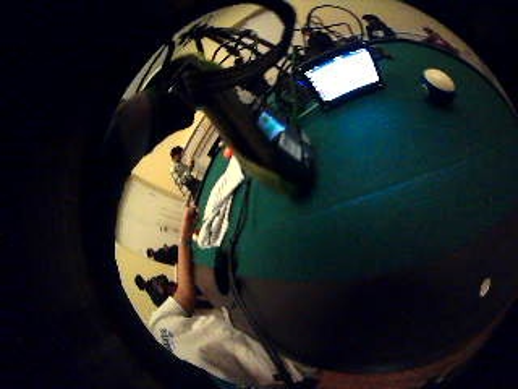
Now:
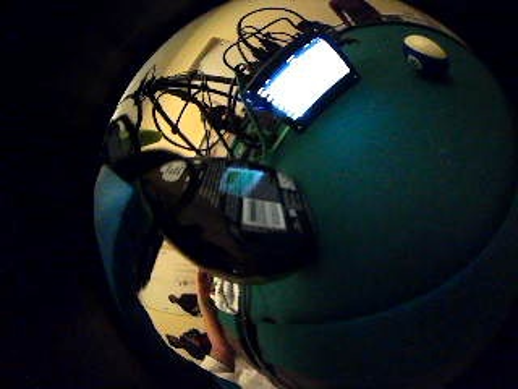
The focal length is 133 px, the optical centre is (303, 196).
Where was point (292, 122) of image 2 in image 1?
[321, 102]
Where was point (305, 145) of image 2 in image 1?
[325, 121]
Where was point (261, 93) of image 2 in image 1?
[307, 74]
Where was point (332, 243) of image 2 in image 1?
[325, 185]
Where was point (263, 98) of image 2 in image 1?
[307, 77]
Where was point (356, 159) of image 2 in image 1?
[358, 139]
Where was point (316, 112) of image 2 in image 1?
[342, 101]
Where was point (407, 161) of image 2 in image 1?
[389, 148]
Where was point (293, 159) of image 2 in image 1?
[313, 128]
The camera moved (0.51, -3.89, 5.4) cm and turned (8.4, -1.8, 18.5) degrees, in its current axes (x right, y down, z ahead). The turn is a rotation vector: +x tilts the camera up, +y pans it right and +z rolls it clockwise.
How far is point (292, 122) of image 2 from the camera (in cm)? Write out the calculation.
In image 1: (321, 102)
Lens distortion: too large to triangulate
Estimated depth ≈ 17.6 cm
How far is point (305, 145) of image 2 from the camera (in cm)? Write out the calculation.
In image 1: (325, 121)
Lens distortion: too large to triangulate
Estimated depth ≈ 17.8 cm
